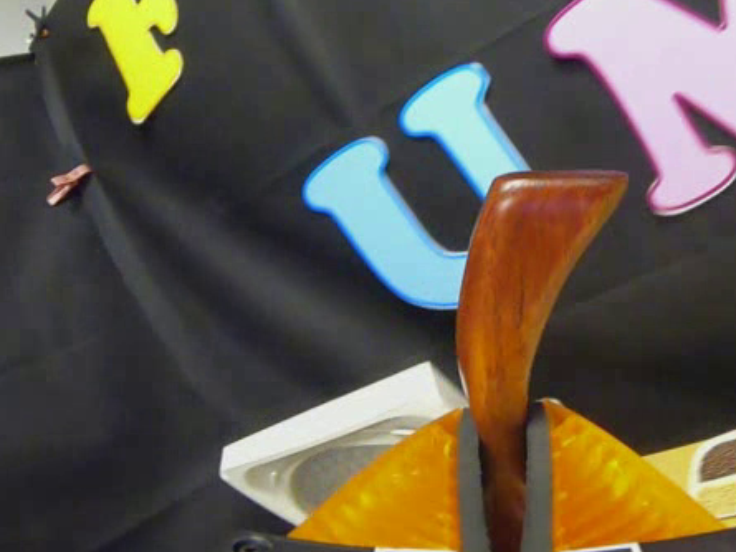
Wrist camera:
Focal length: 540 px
- nearest pick (the spoon at pixel (521, 290), the point at (80, 215)): The spoon at pixel (521, 290).
- nearest pick (the point at (248, 40), the point at (485, 422)): The point at (485, 422).
- nearest pick (the point at (209, 356), the point at (424, 142)): The point at (424, 142).
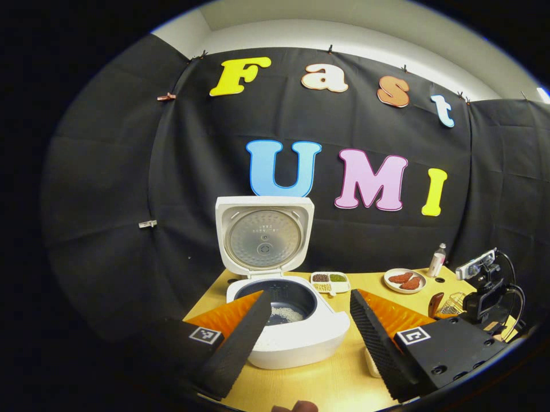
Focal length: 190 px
- nearest pick (the point at (380, 143), the rice cooker at pixel (285, 320)): The rice cooker at pixel (285, 320).
- nearest pick (the point at (165, 198), the point at (274, 260)): The point at (274, 260).
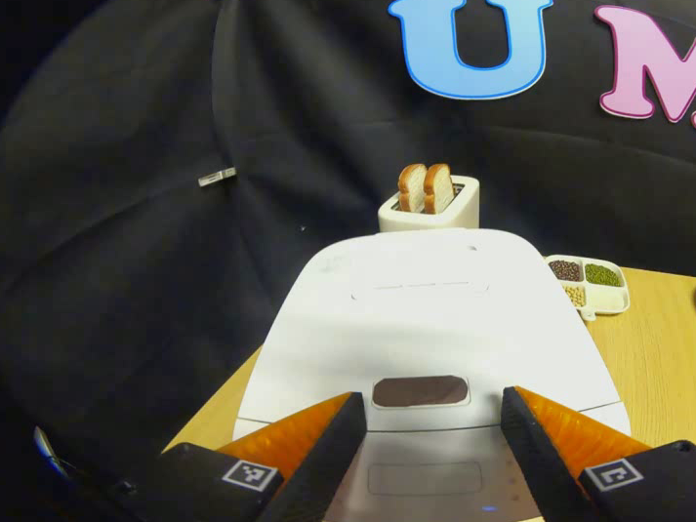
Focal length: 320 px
- nearest pick (the point at (340, 223), the toaster at pixel (429, 205)): The toaster at pixel (429, 205).
- nearest pick (the point at (209, 159), the point at (473, 322)): The point at (473, 322).
